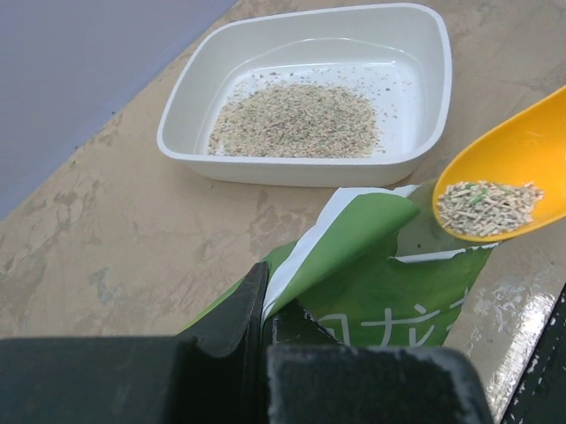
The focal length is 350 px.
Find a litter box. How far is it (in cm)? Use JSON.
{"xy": [386, 52], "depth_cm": 51.1}
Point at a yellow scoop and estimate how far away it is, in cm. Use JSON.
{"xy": [522, 152], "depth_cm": 19.2}
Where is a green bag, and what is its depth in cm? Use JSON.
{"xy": [384, 278], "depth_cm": 15.8}
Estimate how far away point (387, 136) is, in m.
0.454
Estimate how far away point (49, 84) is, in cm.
56.0
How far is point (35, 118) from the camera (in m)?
0.566
